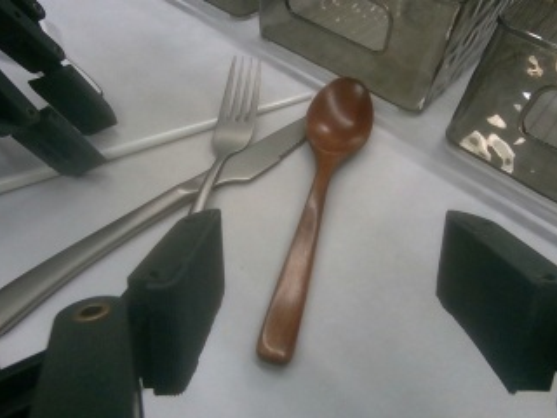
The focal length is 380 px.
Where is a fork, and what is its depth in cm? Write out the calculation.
Pixel: (237, 115)
Endpoints: (215, 134), (248, 144)
Apparent size = sqrt((248 - 215)^2 + (144 - 134)^2) = 34 px
Physical size ≈ 2.2 cm
Distance = focal length * physical size / apparent size = 380 * 2.2 / 34 = 24.6 cm
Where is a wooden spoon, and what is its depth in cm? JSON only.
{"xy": [340, 117], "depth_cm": 22.5}
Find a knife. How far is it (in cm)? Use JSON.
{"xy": [21, 295], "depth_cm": 16.6}
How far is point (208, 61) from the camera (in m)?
0.285
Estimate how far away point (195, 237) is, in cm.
8.5
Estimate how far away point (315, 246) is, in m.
0.187
